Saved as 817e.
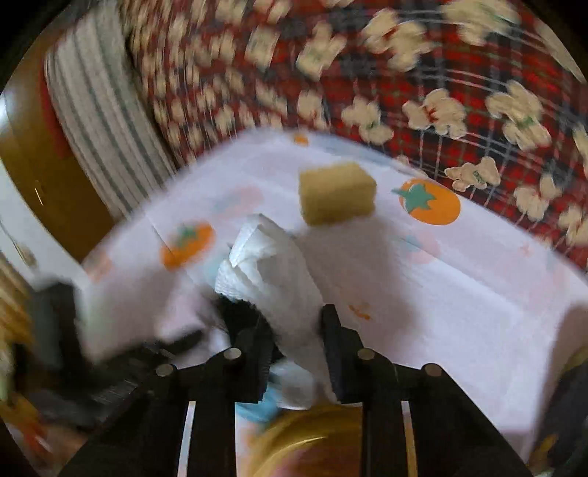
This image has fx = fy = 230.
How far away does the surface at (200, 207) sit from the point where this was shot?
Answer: 328mm
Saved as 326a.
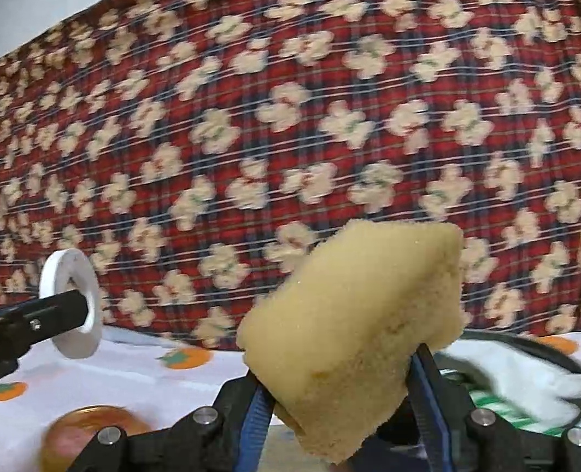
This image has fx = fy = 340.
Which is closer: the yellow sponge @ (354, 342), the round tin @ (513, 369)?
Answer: the yellow sponge
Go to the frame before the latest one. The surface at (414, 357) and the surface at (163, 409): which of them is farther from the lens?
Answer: the surface at (414, 357)
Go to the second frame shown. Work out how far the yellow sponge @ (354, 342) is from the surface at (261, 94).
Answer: 469mm
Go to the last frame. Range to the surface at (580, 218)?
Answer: 410mm
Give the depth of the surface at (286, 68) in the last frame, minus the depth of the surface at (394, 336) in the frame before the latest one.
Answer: 304mm
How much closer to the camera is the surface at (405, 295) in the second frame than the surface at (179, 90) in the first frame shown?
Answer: 405mm
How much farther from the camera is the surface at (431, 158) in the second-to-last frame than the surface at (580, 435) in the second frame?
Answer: 187mm
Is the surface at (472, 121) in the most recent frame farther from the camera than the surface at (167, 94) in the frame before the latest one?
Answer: no
